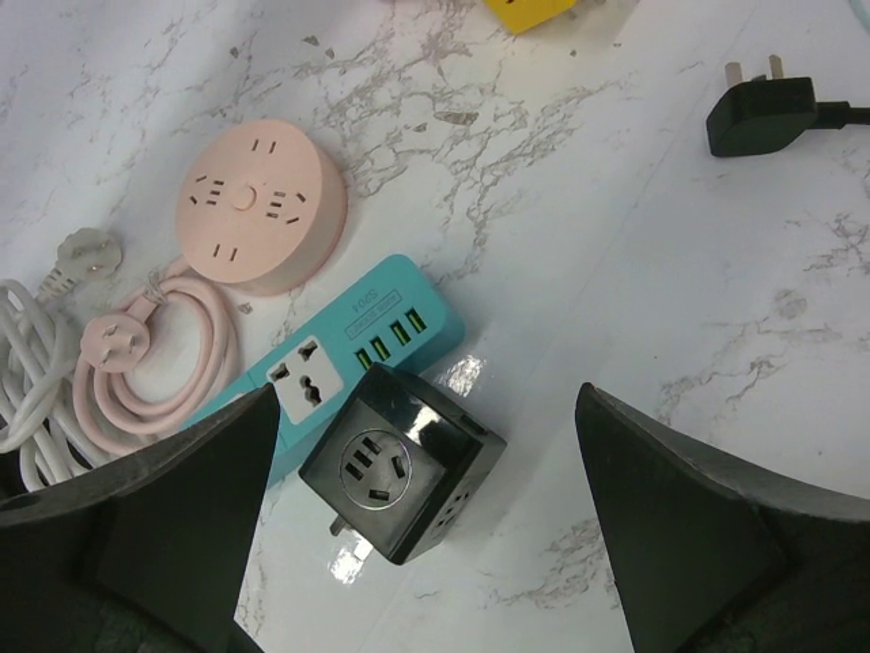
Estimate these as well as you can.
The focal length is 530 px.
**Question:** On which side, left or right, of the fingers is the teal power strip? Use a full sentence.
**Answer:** The teal power strip is positioned to the gripper's left.

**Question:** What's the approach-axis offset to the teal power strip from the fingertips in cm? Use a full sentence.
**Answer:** The along-axis distance from the fingertips to the teal power strip works out to 8.6 centimetres.

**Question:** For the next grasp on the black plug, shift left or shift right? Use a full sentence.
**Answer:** In the photo, the black plug is found to the right of the gripper.

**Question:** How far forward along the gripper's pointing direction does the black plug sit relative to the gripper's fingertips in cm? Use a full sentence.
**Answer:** Along the tool axis, the black plug sits beyond the tool tip by 12.5 centimetres.

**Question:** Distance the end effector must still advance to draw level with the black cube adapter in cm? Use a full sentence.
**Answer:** The axial distance from the jaws to the black cube adapter is 1.4 centimetres.

